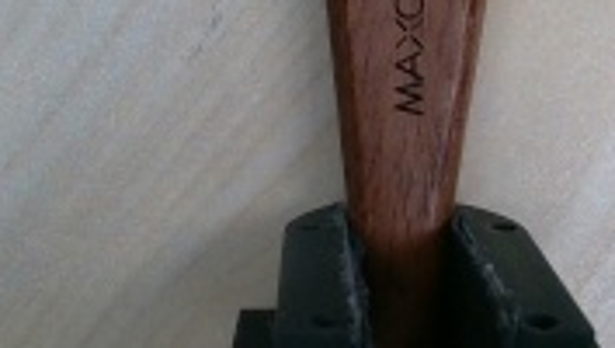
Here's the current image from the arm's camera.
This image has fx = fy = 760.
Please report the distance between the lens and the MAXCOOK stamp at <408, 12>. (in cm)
8.4 centimetres
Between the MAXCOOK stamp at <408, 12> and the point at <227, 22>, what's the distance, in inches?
1.3 inches
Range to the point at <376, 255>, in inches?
3.5 inches
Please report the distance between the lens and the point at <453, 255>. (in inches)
3.4 inches
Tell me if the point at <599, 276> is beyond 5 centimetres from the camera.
yes
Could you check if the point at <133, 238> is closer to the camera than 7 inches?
yes
